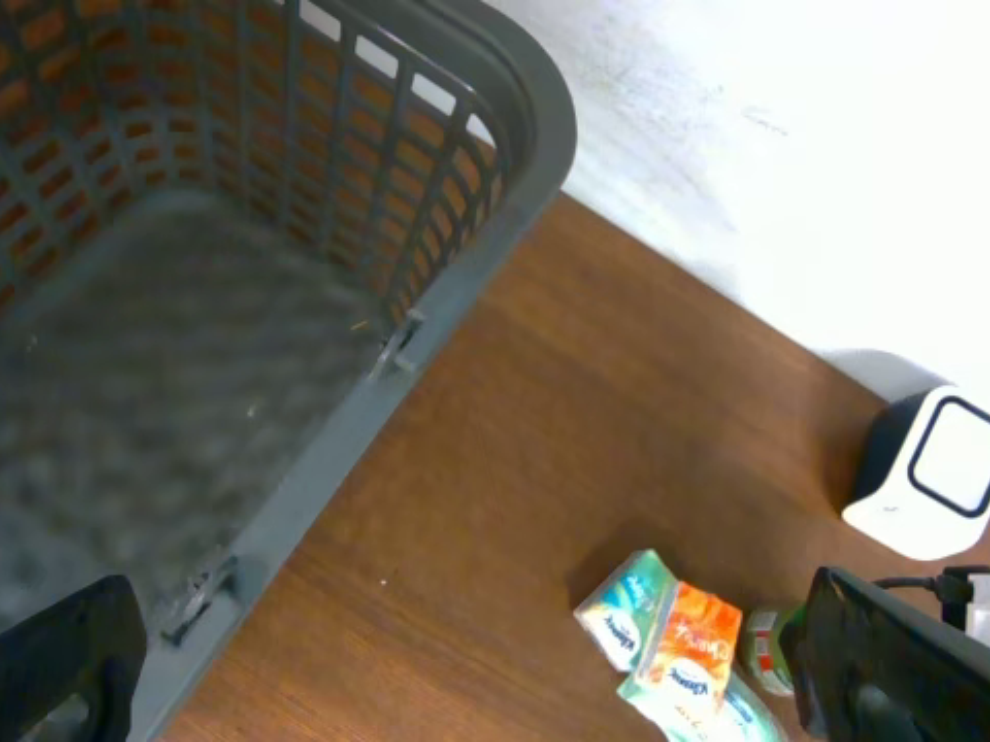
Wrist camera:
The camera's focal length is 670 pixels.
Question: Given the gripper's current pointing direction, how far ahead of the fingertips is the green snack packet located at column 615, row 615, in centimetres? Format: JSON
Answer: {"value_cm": 27.8}

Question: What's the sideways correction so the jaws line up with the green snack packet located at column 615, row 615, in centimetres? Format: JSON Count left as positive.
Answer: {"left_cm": -9.7}

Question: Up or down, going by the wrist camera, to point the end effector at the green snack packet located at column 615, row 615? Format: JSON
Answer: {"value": "down"}

